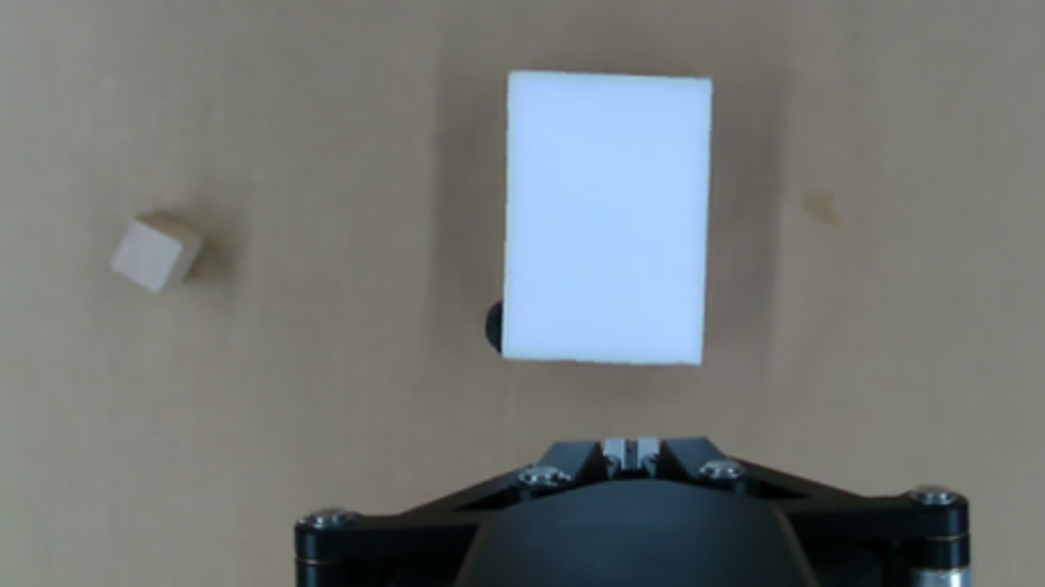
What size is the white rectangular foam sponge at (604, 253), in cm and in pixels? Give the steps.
Real size: about 9.8 cm
Endpoints: (601, 362), (611, 77)
Apparent size = sqrt((611 - 601)^2 + (362 - 77)^2) = 285 px
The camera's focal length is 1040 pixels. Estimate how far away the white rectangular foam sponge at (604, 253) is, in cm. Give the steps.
Distance = focal length * real size / apparent size = 1040 * 9.8 / 285 = 35.8 cm
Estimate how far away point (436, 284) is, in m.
0.386
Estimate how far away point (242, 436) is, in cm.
38.9
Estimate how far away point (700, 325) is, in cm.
35.9
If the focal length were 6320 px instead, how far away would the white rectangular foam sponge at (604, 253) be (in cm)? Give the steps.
Distance = focal length * real size / apparent size = 6320 * 9.8 / 285 = 217.3 cm
